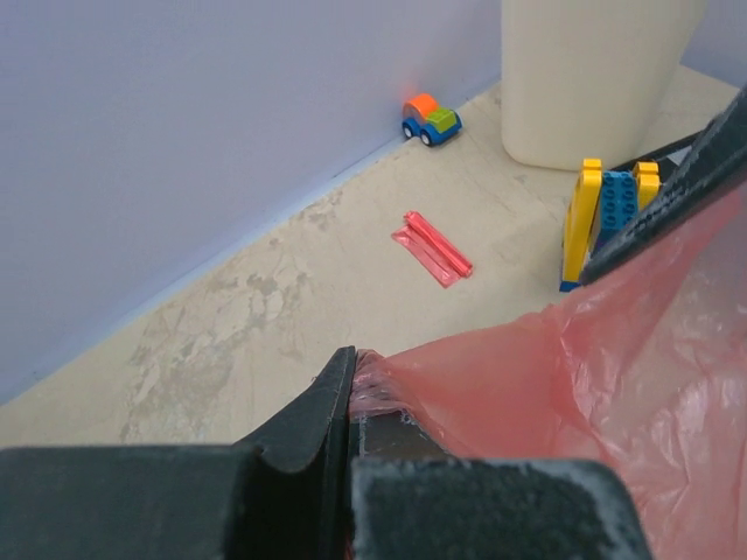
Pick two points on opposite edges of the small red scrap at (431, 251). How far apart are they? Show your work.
Actual span ≈ 4.3 cm
Edges: (420, 263), (444, 238)
Span in pixels = √((444 − 420)² + (263 − 238)²) = 35 px
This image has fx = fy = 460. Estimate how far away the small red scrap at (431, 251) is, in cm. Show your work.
Distance = focal length × actual span ÷ span in pixels = 460 × 4.3 ÷ 35 = 56.5 cm
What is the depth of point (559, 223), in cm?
57.6
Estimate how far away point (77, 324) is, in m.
0.607
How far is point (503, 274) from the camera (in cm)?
55.1
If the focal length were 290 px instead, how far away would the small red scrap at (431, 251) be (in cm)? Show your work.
Distance = focal length × actual span ÷ span in pixels = 290 × 4.3 ÷ 35 = 35.6 cm
